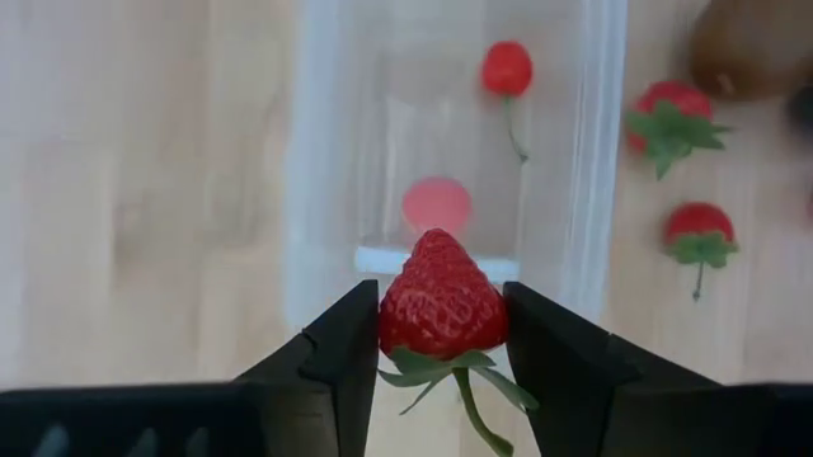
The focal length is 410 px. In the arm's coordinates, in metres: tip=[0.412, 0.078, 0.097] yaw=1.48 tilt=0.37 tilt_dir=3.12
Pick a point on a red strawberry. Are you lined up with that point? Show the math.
Red strawberry: at (441, 302)
Spot straight below the gripper: (447, 303)
Offset right in the picture ≈ -0.002 m
Offset up in the picture ≈ 0.003 m
Picture right, in the arm's axes = (cos(yaw), sin(yaw)) = (cos(1.48), sin(1.48)) = (0.091, 0.996)
Picture up, in the arm's axes = (-sin(yaw), cos(yaw)) = (-0.996, 0.091)
Move = offset right × picture right + offset up × picture up = -0.002 × (0.091, 0.996) + 0.003 × (-0.996, 0.091) = (-0.003, -0.002) m
Target = tip + move = (0.412, 0.078) + (-0.003, -0.002) = (0.409, 0.076) m
Length of the move = √((-0.003)² + (-0.002)²) = 0.004 m
Lined up (within 0.02 m)? 0.004 < 0.02, so yes
